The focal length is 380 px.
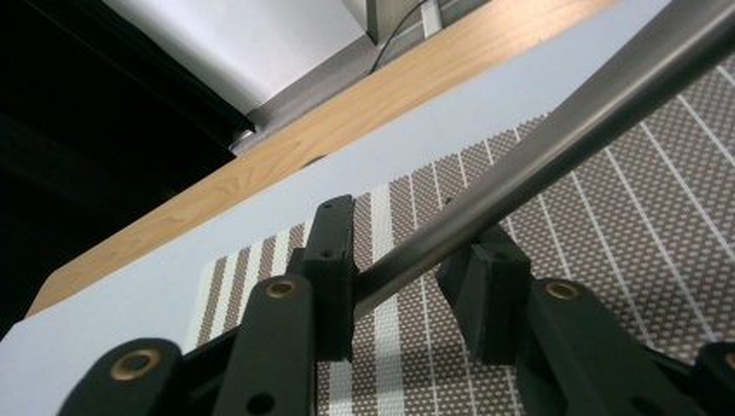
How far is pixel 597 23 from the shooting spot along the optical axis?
0.163m

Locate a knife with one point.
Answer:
(557, 151)

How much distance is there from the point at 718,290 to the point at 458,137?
0.354ft

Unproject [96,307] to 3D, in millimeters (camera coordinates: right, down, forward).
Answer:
(-248, 91, 343)

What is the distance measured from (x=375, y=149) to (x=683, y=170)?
0.134 m

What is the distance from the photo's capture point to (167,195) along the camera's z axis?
148.0 centimetres

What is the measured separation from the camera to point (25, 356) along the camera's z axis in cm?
39.1

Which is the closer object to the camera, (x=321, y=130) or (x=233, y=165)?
(x=321, y=130)

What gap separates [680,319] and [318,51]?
1.748 metres

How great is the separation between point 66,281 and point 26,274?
2.950 feet

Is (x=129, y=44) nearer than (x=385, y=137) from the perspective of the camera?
No

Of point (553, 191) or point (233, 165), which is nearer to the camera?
point (553, 191)

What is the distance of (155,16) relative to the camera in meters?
1.516

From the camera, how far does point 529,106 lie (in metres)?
0.161

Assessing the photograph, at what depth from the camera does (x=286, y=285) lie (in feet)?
0.243

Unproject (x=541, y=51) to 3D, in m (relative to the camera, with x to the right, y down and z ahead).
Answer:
(0.082, -0.073, 0.174)

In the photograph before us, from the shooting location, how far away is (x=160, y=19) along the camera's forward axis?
152.5 centimetres

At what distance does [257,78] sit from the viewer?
5.794ft
